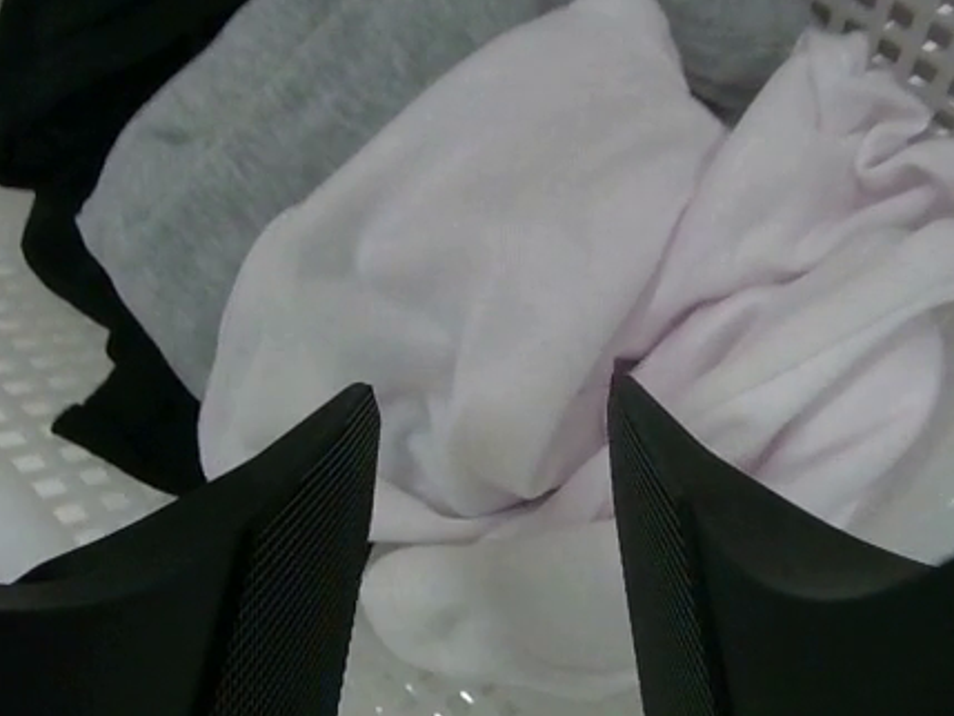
- In the direction the gripper is pointing, how far off is the white fabric at 552,219?
- About 4.8 cm
- depth of the cloth at 385,7
- About 22.9 cm
- Relative to my gripper, is the cloth at 385,7 on the left or the right?
- Left
- To grab the white fabric at 552,219, do I steer left or right?
- Right
